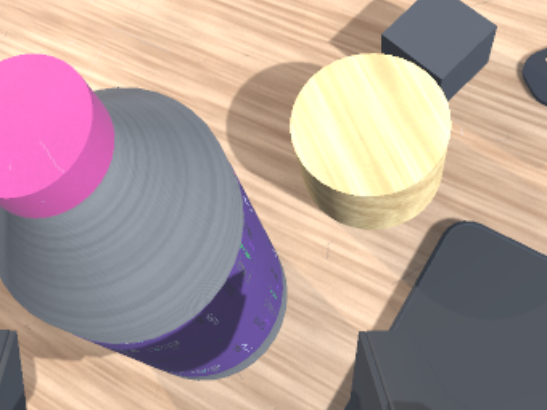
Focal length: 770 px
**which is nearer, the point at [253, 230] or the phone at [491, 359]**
point at [253, 230]

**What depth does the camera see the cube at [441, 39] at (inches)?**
11.2

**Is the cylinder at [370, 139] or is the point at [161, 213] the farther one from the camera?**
cylinder at [370, 139]

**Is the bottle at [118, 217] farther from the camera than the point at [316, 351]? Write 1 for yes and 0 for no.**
0

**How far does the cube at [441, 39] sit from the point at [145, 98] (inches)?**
5.6

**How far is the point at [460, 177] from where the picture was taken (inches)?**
11.8

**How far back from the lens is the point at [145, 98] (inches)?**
7.2

